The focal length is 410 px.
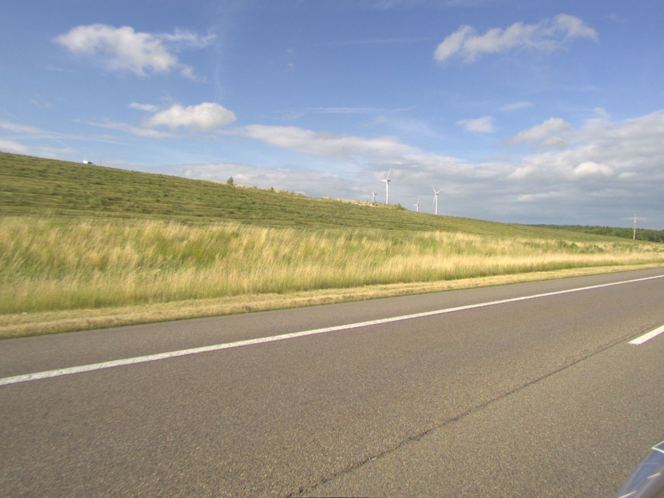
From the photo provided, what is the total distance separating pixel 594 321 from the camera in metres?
8.30

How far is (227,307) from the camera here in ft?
32.5

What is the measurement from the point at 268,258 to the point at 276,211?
95.4ft

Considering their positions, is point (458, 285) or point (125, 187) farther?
point (125, 187)

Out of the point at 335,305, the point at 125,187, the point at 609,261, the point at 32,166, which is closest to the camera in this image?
the point at 335,305

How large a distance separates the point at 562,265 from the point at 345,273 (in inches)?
803

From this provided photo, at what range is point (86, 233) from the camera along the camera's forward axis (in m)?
20.5

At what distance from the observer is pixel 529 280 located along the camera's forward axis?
61.9 ft

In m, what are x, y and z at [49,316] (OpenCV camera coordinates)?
(-6.02, 1.39, 8.82)

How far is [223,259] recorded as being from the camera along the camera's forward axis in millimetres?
18257

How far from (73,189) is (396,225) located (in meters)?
38.9

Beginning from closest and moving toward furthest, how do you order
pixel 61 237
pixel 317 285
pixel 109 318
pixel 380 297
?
pixel 109 318 → pixel 380 297 → pixel 317 285 → pixel 61 237

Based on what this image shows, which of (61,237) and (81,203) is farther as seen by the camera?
(81,203)

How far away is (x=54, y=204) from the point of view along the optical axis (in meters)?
30.0

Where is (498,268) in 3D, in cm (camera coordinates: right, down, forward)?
(961, 109, 2369)

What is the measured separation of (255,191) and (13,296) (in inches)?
2747

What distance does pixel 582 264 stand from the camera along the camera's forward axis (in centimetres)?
3115

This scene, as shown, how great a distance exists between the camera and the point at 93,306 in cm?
1039

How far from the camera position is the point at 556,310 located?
9514 mm

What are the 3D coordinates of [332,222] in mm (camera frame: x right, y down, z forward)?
(17, -3065, 48899)

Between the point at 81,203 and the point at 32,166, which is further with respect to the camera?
the point at 32,166

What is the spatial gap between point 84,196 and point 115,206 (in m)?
3.70

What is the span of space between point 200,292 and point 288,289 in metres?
3.01
